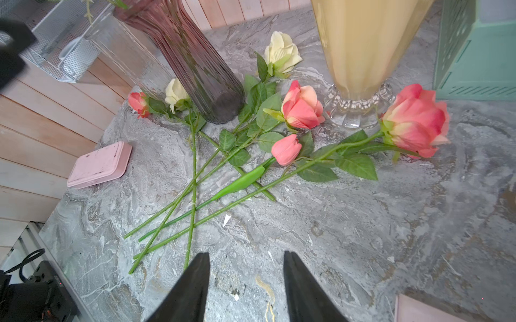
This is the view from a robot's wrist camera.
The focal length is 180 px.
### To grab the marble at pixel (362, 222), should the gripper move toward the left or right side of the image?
right

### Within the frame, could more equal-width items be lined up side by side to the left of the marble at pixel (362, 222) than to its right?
yes

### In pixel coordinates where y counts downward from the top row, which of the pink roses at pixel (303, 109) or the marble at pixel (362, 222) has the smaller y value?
the pink roses

